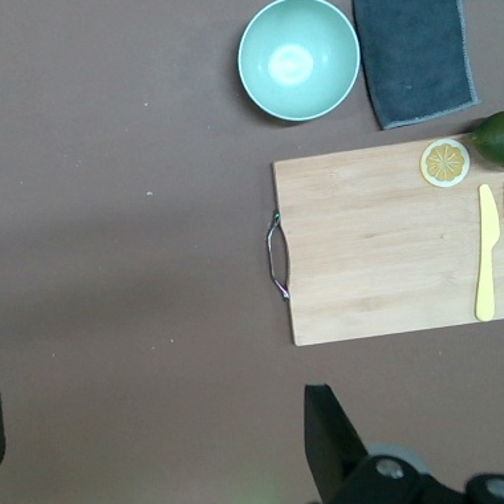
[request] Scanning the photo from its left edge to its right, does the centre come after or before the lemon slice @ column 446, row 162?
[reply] before
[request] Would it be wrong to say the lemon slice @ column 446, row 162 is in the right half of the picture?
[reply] no
